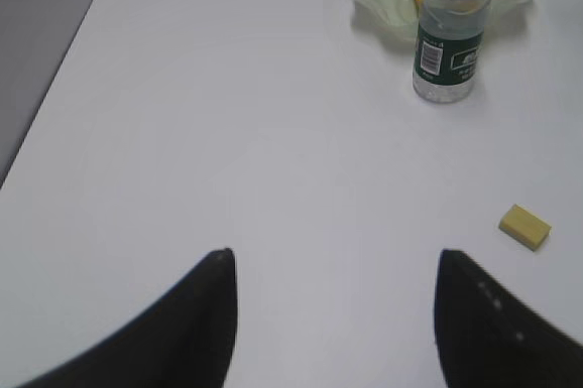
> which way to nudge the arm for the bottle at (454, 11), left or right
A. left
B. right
B.
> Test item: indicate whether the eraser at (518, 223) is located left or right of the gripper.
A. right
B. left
A.
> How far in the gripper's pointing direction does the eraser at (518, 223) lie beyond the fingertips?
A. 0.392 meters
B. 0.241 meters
B.
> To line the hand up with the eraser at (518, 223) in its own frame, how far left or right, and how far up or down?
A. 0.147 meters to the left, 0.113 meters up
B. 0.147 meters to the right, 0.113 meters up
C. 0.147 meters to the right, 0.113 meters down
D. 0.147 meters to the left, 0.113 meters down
C.
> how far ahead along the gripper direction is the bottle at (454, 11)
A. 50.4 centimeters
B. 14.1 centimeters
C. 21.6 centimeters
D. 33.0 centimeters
D.
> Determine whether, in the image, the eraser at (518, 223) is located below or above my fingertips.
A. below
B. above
B.
